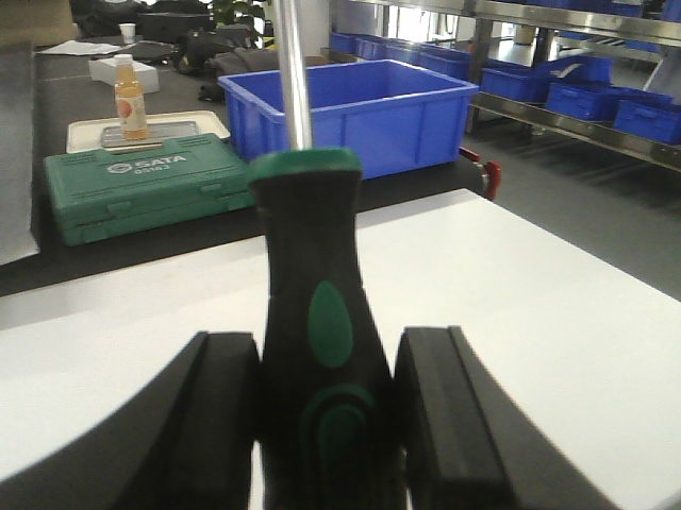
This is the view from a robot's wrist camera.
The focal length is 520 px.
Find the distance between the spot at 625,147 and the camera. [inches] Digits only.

105.1

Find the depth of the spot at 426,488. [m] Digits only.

0.076

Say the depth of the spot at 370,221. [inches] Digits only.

40.5

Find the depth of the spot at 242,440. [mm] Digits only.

89

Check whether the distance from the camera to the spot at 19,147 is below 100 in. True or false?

true

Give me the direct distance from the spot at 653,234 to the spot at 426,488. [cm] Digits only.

282.6

